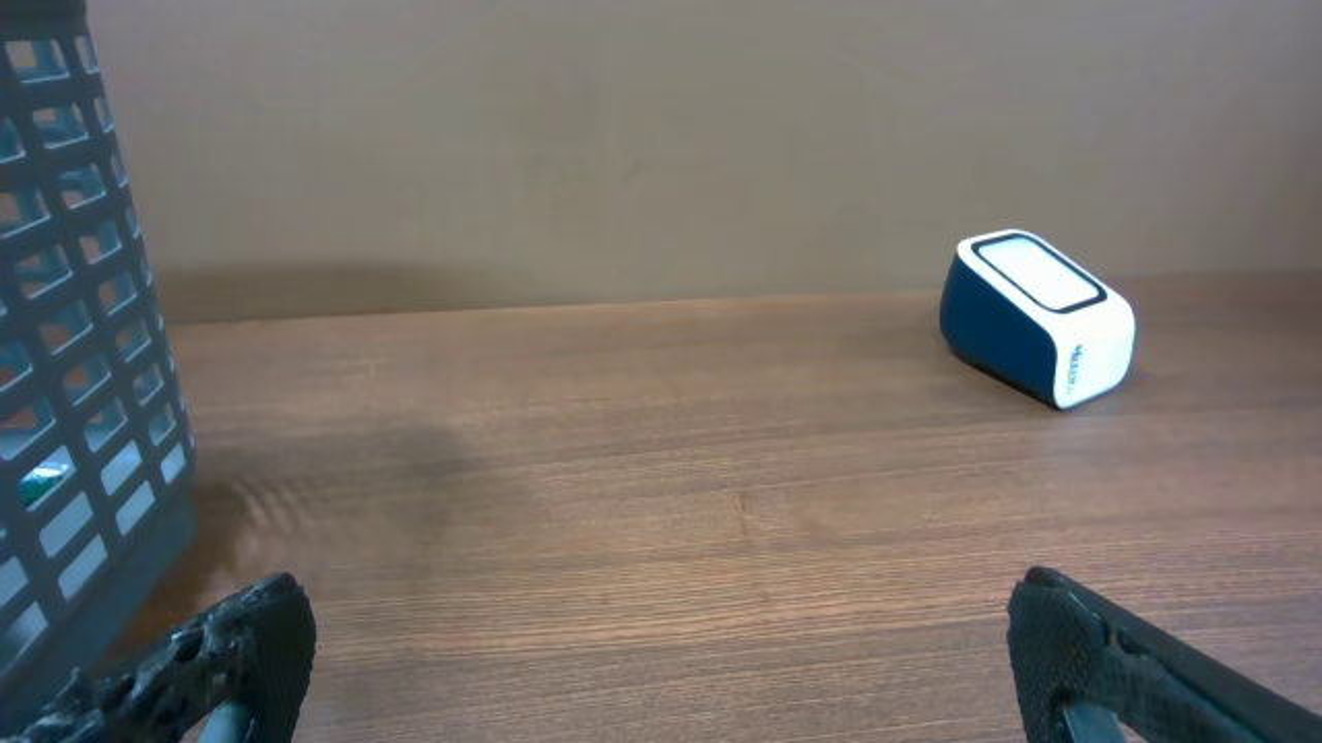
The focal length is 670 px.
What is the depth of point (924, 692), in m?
0.277
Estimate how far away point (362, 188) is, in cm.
57.7
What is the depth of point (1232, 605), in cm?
31.2
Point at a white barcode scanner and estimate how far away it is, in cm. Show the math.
Position in the image: (1035, 318)
Edge pixels: (949, 273), (1128, 363)
Apparent size = sqrt((1128 - 949)**2 + (363 - 273)**2) = 200 px
Physical size ~ 13.7 cm
Distance = focal length * physical size / apparent size = 670 * 13.7 / 200 = 45.9 cm
